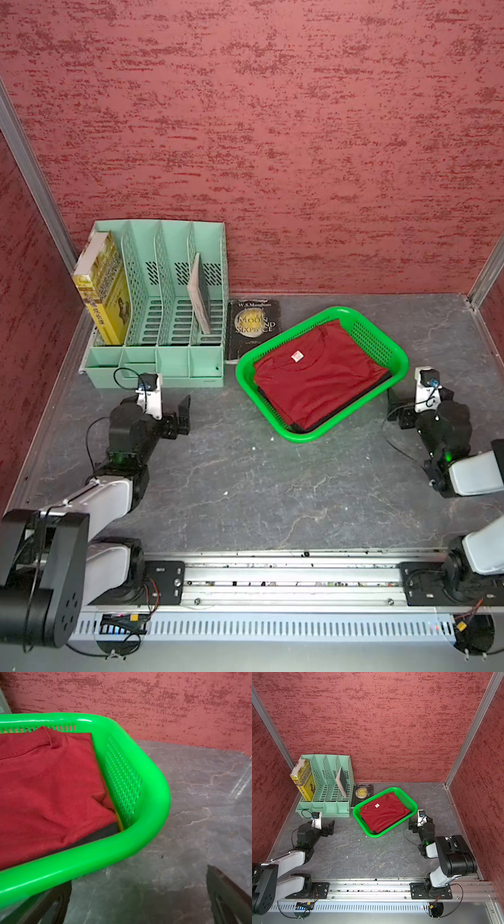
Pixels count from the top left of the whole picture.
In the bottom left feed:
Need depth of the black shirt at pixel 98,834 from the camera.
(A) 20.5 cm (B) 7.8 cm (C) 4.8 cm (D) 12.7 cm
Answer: D
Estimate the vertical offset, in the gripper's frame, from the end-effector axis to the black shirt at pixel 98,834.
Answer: 0.3 cm up
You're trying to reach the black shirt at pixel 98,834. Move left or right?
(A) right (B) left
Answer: B
